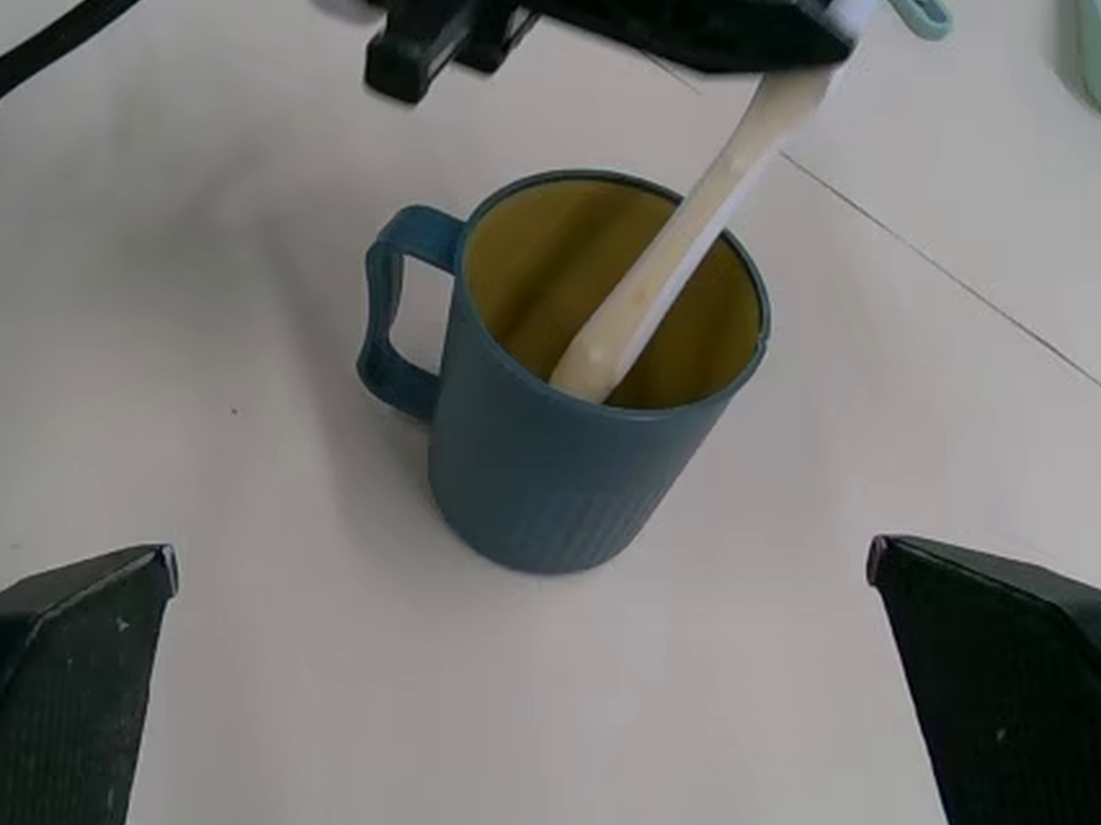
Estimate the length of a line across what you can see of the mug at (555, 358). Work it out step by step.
True size ≈ 10.0 cm
Edges: (380, 232), (690, 455)
Size in pixels = √((690 - 380)² + (455 - 232)²) = 382 px
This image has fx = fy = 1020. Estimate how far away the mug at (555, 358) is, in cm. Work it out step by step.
Distance from the camera = focal length × true size / size in pixels = 1020 × 10.0 / 382 = 26.7 cm
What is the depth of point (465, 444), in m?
0.277
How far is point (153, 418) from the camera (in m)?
0.331
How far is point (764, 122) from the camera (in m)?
0.228
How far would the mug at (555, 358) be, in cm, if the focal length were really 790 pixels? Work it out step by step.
Distance from the camera = focal length × true size / size in pixels = 790 × 10.0 / 382 = 20.7 cm
